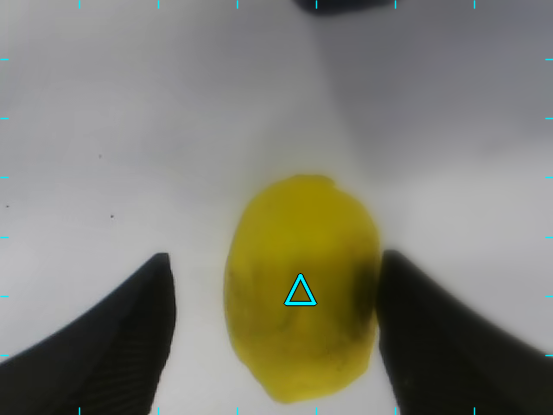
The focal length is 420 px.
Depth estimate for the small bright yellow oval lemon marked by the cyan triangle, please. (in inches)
~4.5 inches
